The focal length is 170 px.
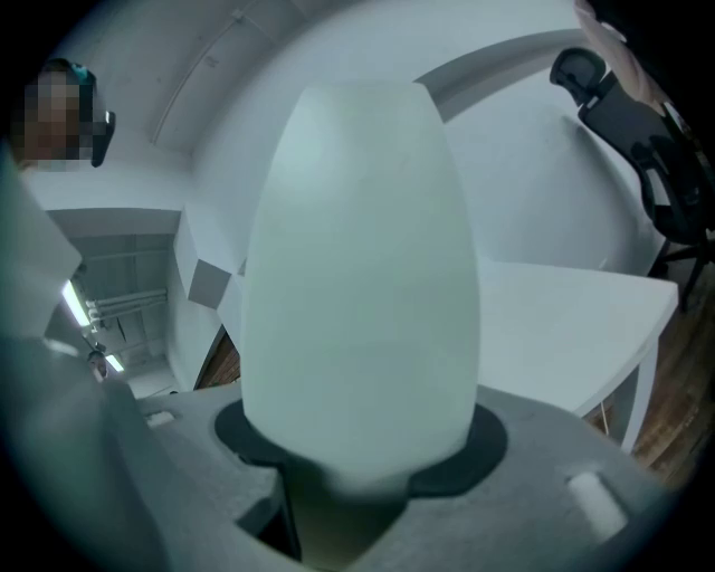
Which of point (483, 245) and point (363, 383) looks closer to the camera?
point (363, 383)

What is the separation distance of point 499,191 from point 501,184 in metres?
0.03

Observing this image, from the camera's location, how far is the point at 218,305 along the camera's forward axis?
97.6 centimetres

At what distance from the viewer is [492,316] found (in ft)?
1.29

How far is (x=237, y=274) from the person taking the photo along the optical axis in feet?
2.84

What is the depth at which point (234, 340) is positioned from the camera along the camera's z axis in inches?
37.95

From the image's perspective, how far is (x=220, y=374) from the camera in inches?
63.98

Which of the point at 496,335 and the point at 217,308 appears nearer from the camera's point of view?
the point at 496,335

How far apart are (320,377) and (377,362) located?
0.065 ft

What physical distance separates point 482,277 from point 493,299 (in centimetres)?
13.6

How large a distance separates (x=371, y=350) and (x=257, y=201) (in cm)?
97.0

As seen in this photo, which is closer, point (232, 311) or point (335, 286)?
point (335, 286)

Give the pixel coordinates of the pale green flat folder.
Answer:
(363,269)

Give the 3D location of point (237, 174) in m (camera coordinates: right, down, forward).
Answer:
(-0.717, -0.672, 0.774)

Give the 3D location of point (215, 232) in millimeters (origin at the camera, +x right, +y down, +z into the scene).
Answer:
(-922, -352, 878)

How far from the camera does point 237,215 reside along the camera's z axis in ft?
2.65

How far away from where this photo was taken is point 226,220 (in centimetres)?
85.1

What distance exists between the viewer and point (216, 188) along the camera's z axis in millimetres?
863
